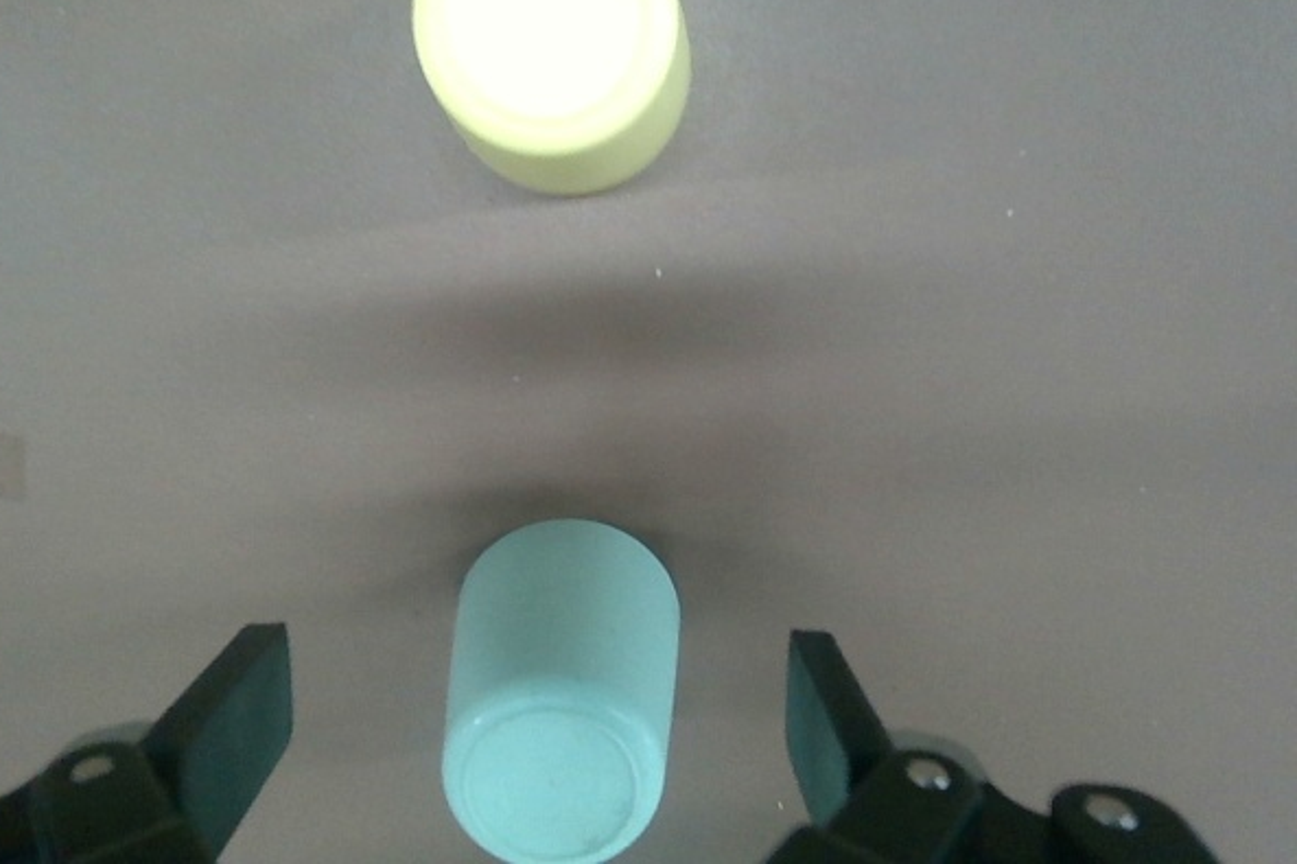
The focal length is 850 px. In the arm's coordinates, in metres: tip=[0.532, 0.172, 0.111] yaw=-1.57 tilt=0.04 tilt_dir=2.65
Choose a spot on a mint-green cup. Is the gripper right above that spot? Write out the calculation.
Mint-green cup: pixel (565, 650)
Where the gripper would land: (573, 470)
Offset right in the picture ≈ 0.000 m
Offset up in the picture ≈ -0.027 m
Picture right, in the arm's axes = (cos(yaw), sin(yaw)) = (cos(-1.57), sin(-1.57)) = (0.001, -1.000)
Picture up, in the arm's axes = (-sin(yaw), cos(yaw)) = (1.000, 0.001)
Move = offset right × picture right + offset up × picture up = 0.000 × (0.001, -1.000) + (-0.027) × (1.000, 0.001) = (-0.027, 0.000) m
New position = tip + move = (0.532, 0.172) + (-0.027, 0.000) = (0.505, 0.172) m
Length of the move = √((-0.027)² + 0.000²) = 0.027 m
Lined up (within 0.02 m)? 0.027 ≥ 0.02, so no
